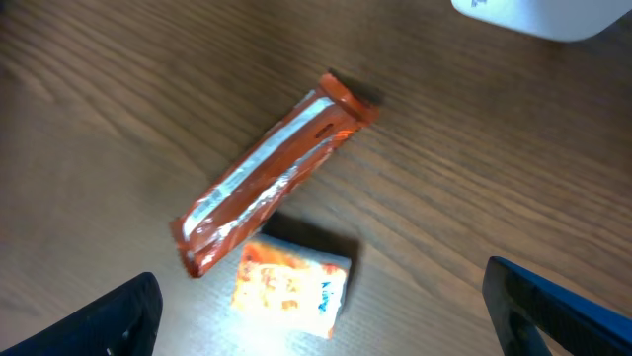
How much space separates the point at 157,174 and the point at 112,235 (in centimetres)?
7.0

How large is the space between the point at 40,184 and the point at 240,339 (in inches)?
8.97

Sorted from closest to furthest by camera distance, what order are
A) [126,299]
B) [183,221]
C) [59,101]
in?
[126,299] → [183,221] → [59,101]

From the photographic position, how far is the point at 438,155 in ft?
0.736

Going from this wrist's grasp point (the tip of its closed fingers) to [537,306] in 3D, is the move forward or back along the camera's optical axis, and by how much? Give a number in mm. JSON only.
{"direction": "back", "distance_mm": 23}

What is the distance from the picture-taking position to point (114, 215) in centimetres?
27.4

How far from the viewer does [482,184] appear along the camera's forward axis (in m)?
0.220

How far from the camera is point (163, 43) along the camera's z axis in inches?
10.28

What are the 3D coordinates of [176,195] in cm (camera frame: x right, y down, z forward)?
(-11.2, 1.5, 26.3)

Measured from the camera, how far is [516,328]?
0.269 feet

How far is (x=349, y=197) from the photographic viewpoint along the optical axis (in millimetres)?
237

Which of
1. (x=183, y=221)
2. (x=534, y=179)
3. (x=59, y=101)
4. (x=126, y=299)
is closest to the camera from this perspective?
(x=126, y=299)

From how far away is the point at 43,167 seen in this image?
0.941 ft

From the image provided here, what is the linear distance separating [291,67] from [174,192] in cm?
13.8

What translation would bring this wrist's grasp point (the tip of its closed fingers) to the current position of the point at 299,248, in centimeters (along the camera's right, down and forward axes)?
(-0.9, 1.6, 13.0)

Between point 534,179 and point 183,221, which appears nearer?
point 534,179

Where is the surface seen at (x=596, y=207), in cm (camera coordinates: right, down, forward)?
(18.6, 2.0, 20.8)

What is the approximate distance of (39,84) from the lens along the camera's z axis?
285 mm

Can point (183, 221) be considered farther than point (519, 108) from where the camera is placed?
Yes

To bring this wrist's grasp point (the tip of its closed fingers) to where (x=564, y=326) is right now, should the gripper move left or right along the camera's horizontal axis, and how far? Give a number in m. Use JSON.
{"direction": "right", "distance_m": 0.051}

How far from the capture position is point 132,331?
0.083m

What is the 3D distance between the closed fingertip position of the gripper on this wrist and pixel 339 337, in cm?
17.1

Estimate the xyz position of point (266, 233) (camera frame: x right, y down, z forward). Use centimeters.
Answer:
(-3.6, 4.4, 24.8)

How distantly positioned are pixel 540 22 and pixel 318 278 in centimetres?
21.8

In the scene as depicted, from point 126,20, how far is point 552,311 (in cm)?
33.0

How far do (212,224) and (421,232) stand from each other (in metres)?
0.148

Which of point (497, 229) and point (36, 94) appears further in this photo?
point (36, 94)
